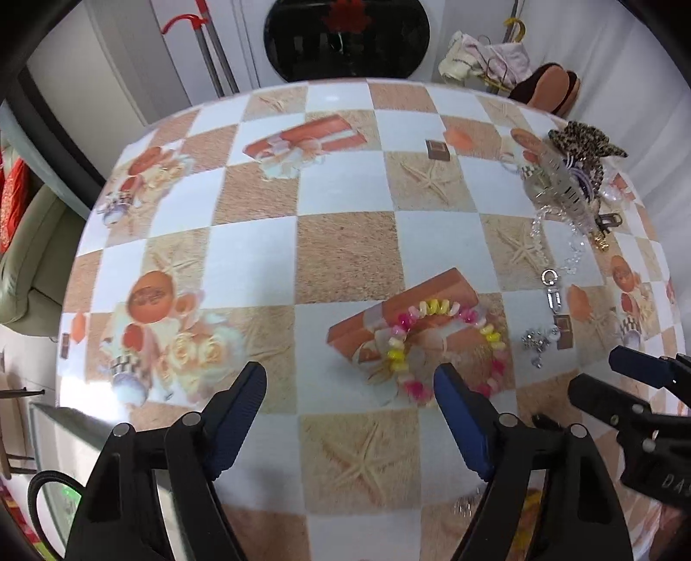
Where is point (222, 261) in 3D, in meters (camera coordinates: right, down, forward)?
(-0.085, -0.023, 0.165)

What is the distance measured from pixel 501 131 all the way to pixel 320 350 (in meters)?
0.280

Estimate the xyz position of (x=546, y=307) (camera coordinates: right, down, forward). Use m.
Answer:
(0.141, 0.009, 0.153)

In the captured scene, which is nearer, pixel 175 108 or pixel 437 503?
pixel 437 503

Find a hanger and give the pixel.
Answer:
(520,29)

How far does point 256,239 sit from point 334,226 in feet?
0.176

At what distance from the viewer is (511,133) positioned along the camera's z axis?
0.693 ft

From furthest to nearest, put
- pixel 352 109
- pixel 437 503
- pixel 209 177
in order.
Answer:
pixel 352 109 > pixel 209 177 > pixel 437 503

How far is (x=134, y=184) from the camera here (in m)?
0.195

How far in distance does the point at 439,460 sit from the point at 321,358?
91 mm

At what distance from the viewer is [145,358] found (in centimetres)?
14.3

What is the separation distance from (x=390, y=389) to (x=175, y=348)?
13.7cm

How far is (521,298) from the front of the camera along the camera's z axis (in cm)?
15.5

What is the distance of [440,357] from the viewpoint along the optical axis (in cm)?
14.4

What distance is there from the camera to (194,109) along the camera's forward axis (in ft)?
0.749

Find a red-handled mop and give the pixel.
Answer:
(202, 47)

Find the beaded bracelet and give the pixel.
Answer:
[447,350]

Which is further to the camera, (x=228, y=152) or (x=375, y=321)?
(x=228, y=152)

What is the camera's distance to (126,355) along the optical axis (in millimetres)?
143

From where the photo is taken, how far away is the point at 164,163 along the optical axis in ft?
0.655

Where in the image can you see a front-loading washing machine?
(345, 39)
